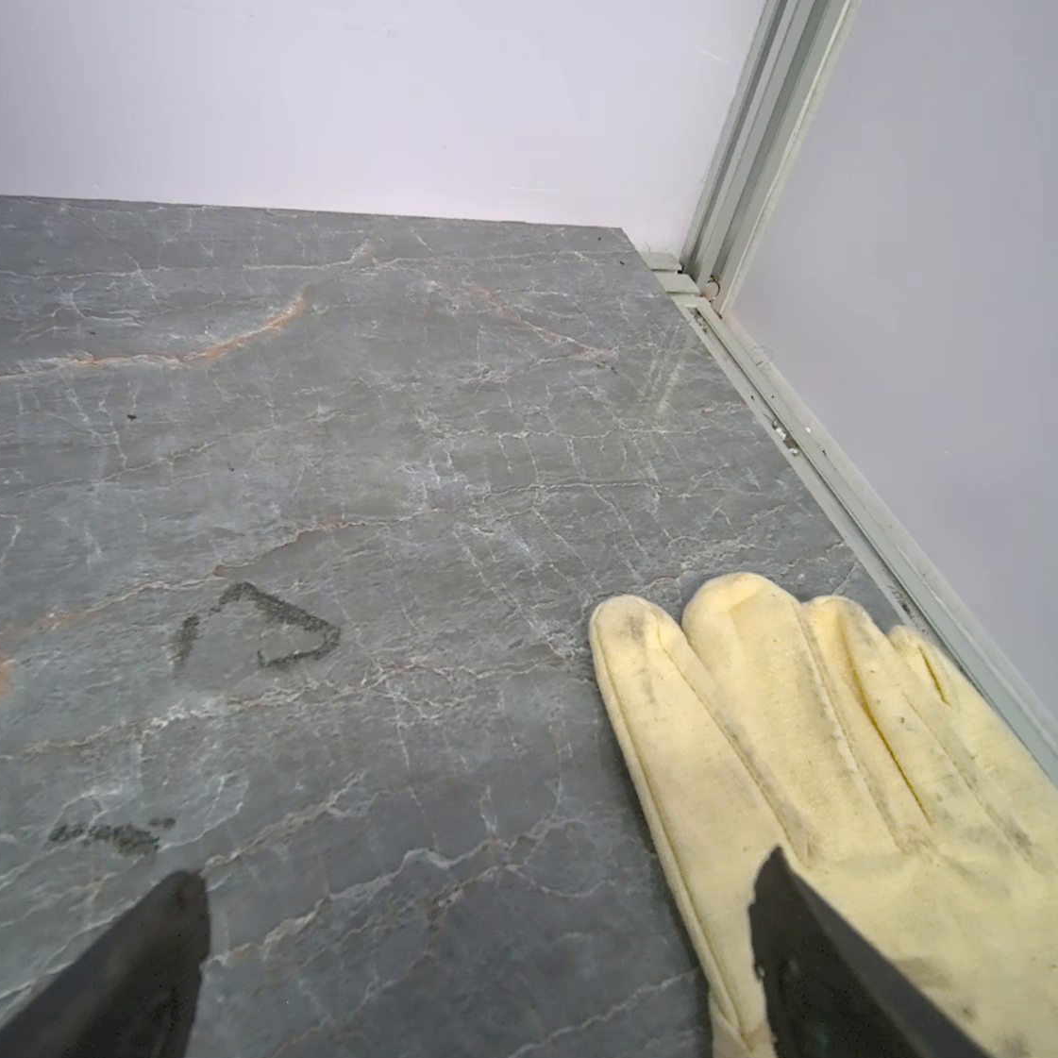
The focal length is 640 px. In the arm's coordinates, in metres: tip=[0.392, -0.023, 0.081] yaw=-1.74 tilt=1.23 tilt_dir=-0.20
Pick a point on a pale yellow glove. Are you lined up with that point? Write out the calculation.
Pale yellow glove: at (805, 733)
Where the gripper would land, going straight down: (443, 1009)
Error right in the picture ≈ 0.105 m
Error up in the picture ≈ 0.064 m
Picture right, in the arm's axes = (cos(yaw), sin(yaw)) = (cos(-1.74), sin(-1.74)) = (-0.168, -0.986)
Picture up, in the arm's axes = (-sin(yaw), cos(yaw)) = (0.986, -0.168)
Move = error right × picture right + error up × picture up = 0.105 × (-0.168, -0.986) + 0.064 × (0.986, -0.168) = (0.045, -0.114) m
New position = tip + move = (0.392, -0.023) + (0.045, -0.114) = (0.437, -0.137) m
Length of the move = √(0.045² + (-0.114)²) = 0.123 m
Lined up (within 0.02 m)? 0.123 ≥ 0.02, so no
